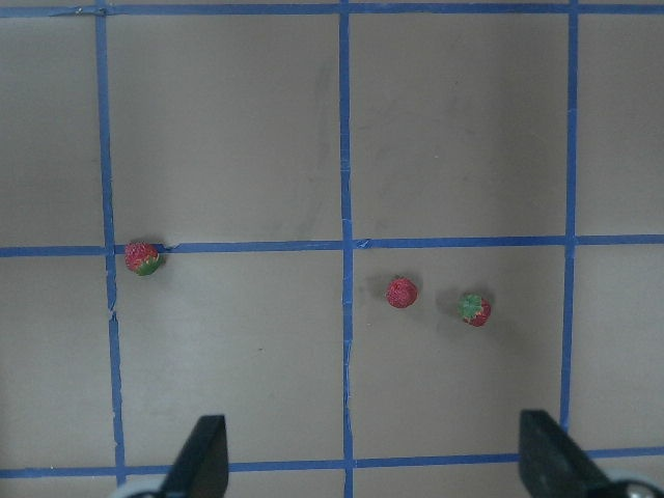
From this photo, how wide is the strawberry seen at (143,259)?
3 cm

